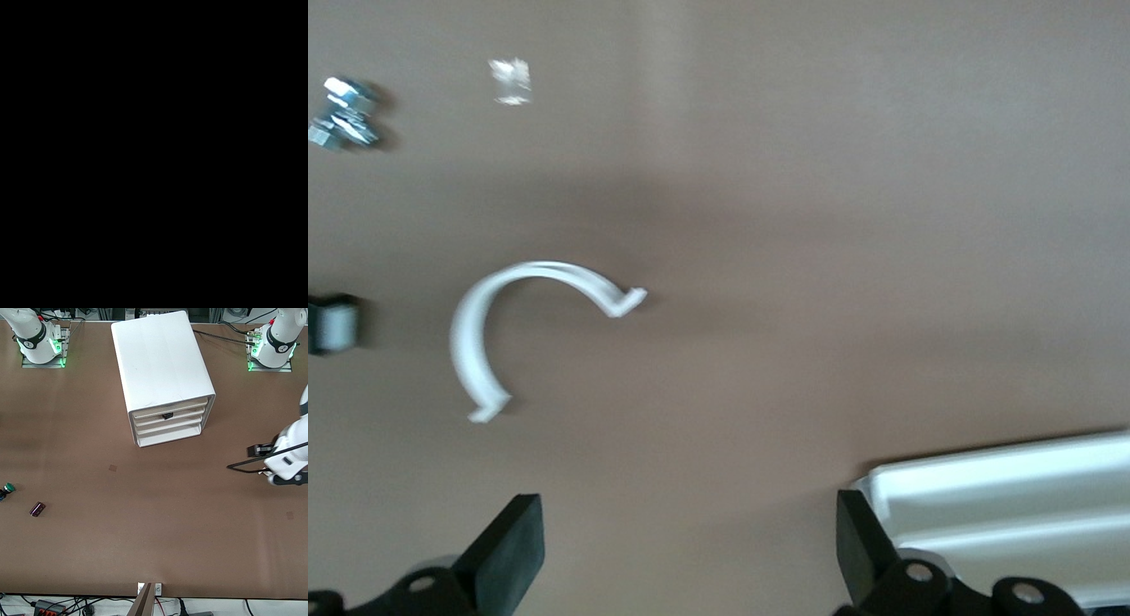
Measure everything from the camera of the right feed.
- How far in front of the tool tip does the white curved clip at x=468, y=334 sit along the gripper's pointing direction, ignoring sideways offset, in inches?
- About 11.0 inches along the axis.
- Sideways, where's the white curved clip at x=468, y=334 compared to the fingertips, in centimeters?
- Close to 21.6 centimeters left.
